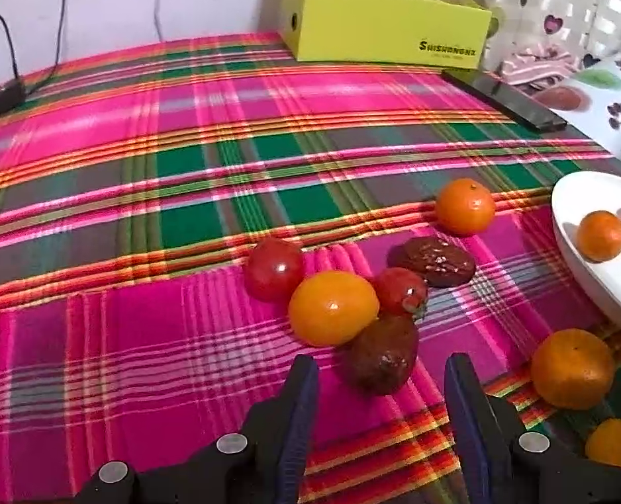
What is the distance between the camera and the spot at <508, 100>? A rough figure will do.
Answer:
It's roughly 41 centimeters from the lens.
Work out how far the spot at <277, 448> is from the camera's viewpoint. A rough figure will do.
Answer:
Roughly 8 centimeters.
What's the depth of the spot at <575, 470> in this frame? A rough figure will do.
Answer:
It's about 6 centimeters away.
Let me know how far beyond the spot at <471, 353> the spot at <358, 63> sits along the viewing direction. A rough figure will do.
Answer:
Roughly 30 centimeters.
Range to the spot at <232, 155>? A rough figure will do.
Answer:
The camera is 30 centimeters from the spot at <232, 155>.
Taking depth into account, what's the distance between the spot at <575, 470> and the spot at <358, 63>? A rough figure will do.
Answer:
Estimated: 51 centimeters.
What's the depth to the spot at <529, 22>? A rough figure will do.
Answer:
Its depth is about 65 centimeters.
